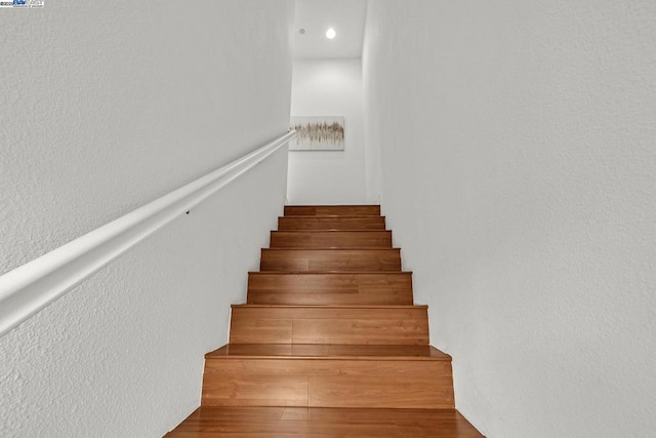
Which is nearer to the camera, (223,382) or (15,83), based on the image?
(15,83)

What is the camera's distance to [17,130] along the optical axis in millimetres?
565

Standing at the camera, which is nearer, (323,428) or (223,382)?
(323,428)

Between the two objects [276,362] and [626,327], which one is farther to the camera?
[276,362]

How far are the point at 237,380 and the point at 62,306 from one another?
2.71ft

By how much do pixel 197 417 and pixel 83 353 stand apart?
64 centimetres

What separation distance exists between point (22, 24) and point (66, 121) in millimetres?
171

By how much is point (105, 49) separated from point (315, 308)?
1.29 metres

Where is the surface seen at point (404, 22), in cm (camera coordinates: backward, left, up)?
(-210, -50, 130)

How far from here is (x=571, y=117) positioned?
64 cm

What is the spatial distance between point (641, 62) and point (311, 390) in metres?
1.33

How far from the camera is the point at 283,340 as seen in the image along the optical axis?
5.17ft

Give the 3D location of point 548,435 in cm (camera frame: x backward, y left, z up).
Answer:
(-71, -49, -48)

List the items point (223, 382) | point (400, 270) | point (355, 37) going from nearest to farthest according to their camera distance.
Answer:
point (223, 382) < point (400, 270) < point (355, 37)

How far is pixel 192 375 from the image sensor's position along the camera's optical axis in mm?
1202

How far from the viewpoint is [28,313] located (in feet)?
1.56

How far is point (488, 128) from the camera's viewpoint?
97cm

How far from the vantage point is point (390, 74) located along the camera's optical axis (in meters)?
2.59

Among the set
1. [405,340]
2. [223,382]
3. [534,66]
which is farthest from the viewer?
[405,340]

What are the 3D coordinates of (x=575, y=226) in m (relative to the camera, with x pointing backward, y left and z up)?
(-0.63, -0.49, -0.01)

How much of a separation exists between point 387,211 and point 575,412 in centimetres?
221

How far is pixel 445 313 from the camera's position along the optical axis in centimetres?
136

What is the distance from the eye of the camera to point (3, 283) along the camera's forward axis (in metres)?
0.44
